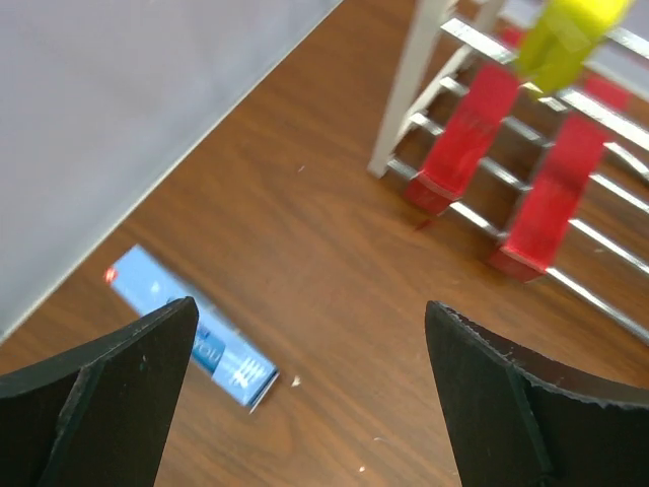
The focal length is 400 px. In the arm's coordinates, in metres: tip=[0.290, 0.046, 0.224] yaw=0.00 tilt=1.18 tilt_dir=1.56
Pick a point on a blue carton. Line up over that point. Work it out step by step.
Blue carton: pixel (147, 286)
Going straight down, the gripper lands at: (308, 355)
Error right in the picture ≈ -0.135 m
Error up in the picture ≈ 0.052 m
Picture right, in the arm's axes = (cos(yaw), sin(yaw)) = (cos(0.00), sin(0.00)) = (1.000, 0.000)
Picture up, in the arm's axes = (-sin(yaw), cos(yaw)) = (0.000, 1.000)
Move = error right · picture right + error up · picture up = -0.135 · (1.000, 0.000) + 0.052 · (0.000, 1.000) = (-0.135, 0.052) m
Target = tip + move = (0.290, 0.046) + (-0.135, 0.052) = (0.155, 0.098) m
Distance to move = √((-0.135)² + 0.052²) = 0.145 m
Lined up before moving (within 0.02 m)? 0.145 ≥ 0.02, so no
